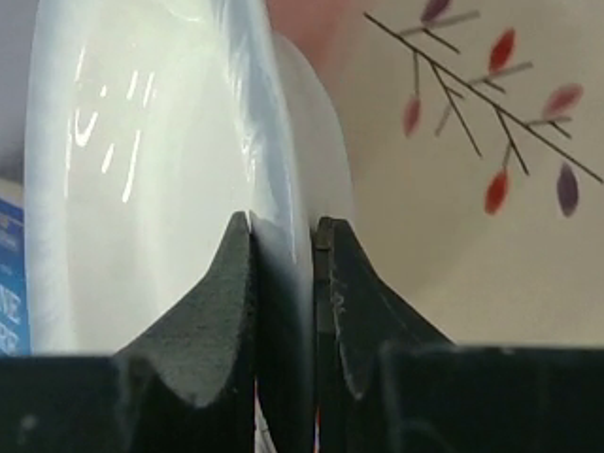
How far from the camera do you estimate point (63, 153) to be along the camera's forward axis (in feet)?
0.822

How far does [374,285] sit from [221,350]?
0.029 meters

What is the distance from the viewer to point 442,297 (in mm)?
227

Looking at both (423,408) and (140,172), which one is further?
(140,172)

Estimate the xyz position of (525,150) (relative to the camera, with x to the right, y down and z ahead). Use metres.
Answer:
(0.062, -0.021, 0.204)

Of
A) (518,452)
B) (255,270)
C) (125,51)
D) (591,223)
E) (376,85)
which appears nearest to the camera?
(518,452)

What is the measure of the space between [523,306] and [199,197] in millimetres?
95

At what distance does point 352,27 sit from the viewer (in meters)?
0.242

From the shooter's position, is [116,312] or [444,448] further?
[116,312]

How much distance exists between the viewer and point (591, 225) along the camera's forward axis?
0.192 metres

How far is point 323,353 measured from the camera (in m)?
0.085

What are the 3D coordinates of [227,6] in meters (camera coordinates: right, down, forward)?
(-0.015, -0.043, 0.143)

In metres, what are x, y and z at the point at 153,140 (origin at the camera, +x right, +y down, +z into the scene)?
(-0.044, -0.026, 0.222)

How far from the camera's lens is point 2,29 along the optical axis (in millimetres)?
338

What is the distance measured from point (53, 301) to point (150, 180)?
6.5 cm

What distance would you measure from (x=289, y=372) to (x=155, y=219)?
0.127m

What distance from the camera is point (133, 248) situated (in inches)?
9.34

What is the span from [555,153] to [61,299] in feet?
0.550

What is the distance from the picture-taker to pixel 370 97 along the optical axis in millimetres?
239

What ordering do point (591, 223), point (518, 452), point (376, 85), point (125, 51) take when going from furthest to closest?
point (376, 85)
point (125, 51)
point (591, 223)
point (518, 452)

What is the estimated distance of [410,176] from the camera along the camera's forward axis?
0.759 ft

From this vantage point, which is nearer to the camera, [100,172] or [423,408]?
[423,408]

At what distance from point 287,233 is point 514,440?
0.276ft
